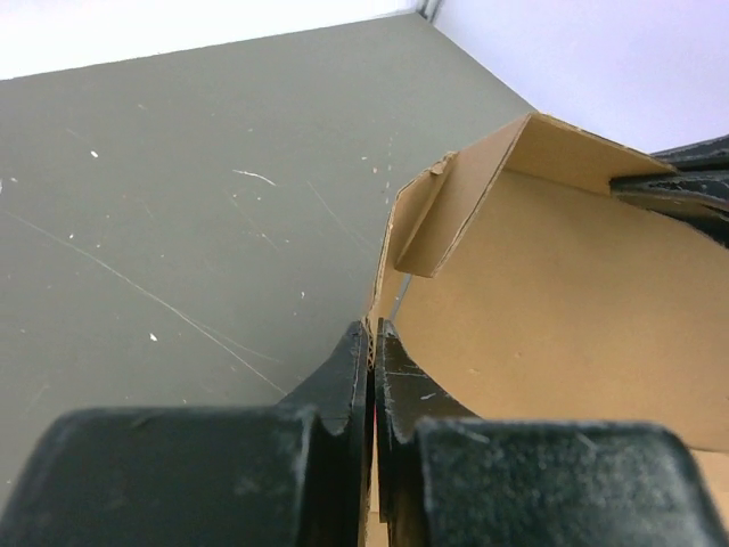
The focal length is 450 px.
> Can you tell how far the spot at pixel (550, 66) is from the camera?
66.2 centimetres
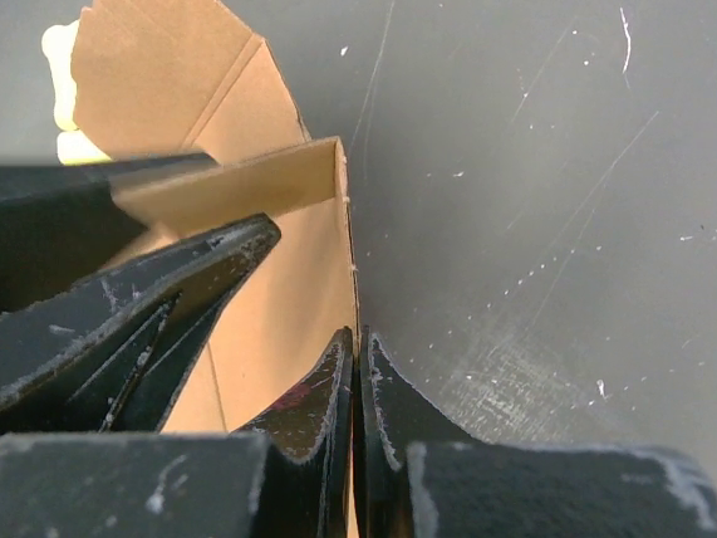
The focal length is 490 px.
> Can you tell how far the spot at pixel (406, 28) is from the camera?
32.3 centimetres
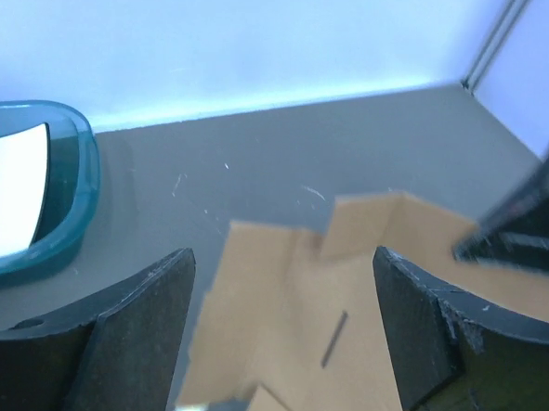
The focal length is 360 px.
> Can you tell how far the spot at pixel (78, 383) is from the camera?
6.8 centimetres
